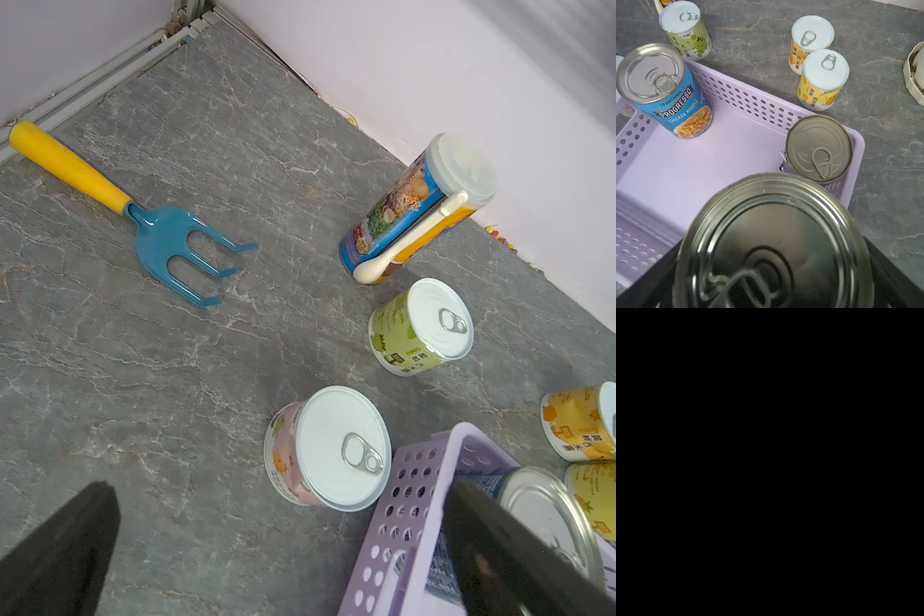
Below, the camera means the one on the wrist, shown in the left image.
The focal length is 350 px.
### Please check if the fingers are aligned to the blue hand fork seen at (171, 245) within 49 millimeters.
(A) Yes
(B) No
B

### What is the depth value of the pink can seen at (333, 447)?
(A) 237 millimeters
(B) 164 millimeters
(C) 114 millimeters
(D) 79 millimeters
A

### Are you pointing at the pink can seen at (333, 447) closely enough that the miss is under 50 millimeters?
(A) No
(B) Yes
A

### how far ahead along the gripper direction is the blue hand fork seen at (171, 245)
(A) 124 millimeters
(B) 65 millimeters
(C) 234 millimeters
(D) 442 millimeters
C

